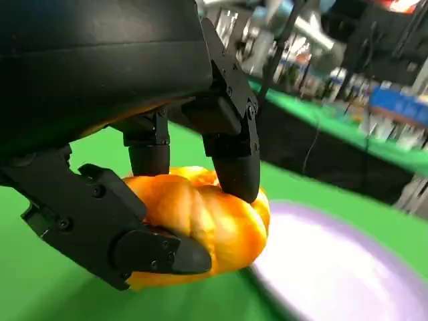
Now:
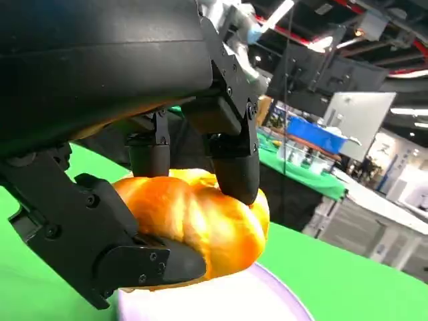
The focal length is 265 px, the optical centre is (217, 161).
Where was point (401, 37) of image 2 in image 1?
out of view
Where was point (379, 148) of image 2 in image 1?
out of view
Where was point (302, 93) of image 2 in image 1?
[384, 61]
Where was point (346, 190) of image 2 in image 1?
out of view
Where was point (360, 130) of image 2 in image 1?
out of view
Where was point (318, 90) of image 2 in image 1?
[405, 56]
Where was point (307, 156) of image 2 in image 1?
[394, 130]
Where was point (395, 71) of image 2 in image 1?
out of view
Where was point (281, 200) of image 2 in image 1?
[363, 178]
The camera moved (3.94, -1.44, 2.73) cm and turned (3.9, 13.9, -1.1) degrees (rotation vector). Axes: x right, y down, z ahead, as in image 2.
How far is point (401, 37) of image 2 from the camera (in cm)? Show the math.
Same point in image 1: out of view, so can't triangulate
Depth ≈ 413.1 cm
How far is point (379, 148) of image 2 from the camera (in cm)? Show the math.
Same point in image 1: out of view, so can't triangulate
Depth ≈ 561.8 cm
